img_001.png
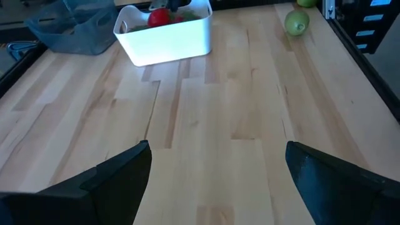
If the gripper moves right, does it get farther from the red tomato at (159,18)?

yes

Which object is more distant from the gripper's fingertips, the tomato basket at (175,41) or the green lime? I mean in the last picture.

the green lime

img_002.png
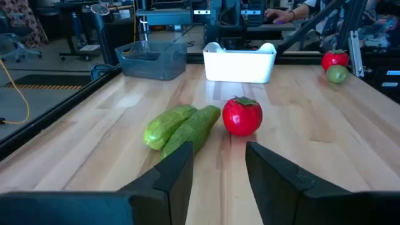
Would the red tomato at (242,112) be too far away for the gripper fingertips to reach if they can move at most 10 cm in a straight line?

yes

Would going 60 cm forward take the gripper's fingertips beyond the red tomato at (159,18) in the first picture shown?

yes

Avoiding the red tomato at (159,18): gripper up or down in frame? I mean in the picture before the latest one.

down

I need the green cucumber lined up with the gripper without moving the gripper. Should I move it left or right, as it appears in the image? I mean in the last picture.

right

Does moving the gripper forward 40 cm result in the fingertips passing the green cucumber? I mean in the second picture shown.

yes

